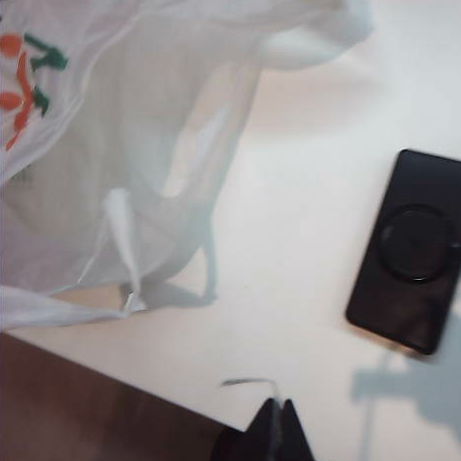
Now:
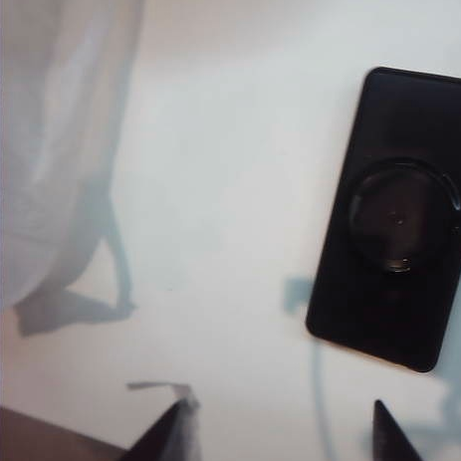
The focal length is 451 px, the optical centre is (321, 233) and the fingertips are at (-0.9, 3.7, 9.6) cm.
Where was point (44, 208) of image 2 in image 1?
[175, 214]
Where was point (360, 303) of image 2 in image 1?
[386, 299]
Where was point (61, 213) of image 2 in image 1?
[181, 222]
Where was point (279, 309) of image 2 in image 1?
[325, 305]
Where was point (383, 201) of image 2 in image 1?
[406, 231]
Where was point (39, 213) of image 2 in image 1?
[172, 216]
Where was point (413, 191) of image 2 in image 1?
[427, 226]
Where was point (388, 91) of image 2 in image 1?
[412, 163]
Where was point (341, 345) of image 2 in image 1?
[369, 331]
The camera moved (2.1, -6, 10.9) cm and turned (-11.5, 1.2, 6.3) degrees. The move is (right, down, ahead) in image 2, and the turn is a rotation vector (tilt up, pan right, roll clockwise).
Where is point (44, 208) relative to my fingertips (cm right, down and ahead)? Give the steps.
Same point in image 1: (175, 214)
Lens distortion: small
Corrected for the turn = (175, 214) rotated by (11.5, -1.2, -6.3) degrees = (154, 138)
Parallax in x = 154 - 44 = 110 px
Pixels from centre = 154 - 321 = -167 px
Depth = (focal length * move right - pixels from centre * move ahead) / parallax = (451 * 2.1 - (-167) * 10.9) / 110 = (947.1 - (-1820.3)) / 110 = 2767.4 / 110 = 25.2 cm
Right of the camera: about -15.3 cm
Down from the camera: about -1.4 cm
Offset = (right, down, depth) - fingertips = (-15.3, -1.4, 25.2) - (-0.9, 3.7, 9.6) = (-14.4, -5.1, 15.6) cm
Between the fingers? no
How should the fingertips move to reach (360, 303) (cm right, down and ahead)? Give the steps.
Same point in image 1: (386, 299)
Lens distortion: small
Corrected for the turn = (386, 299) rotated by (11.5, -1.2, -6.3) degrees = (378, 201)
Parallax in y = 201 - 303 = -102 px
Pixels from centre = 201 - 233 = -32 px
Depth = (focal length * move down - pixels from centre * move ahead) / parallax = (451 * (-6) - (-32) * 10.9) / (-102) = (-2706 - (-348.8)) / (-102) = -2357.2 / (-102) = 23.1 cm
Right of the camera = (x - centre x) * depth / focal length = (360 - 321) * 23.1 / 451 = 2.0 cm
Down from the camera = (y - centre y) * depth / focal length = (303 - 233) * 23.1 / 451 = 3.6 cm
Offset = (right, down, depth) - fingertips = (2.0, 3.6, 23.1) - (-0.9, 3.7, 9.6) = (2.9, -0.1, 13.5) cm
Between the fingers? no
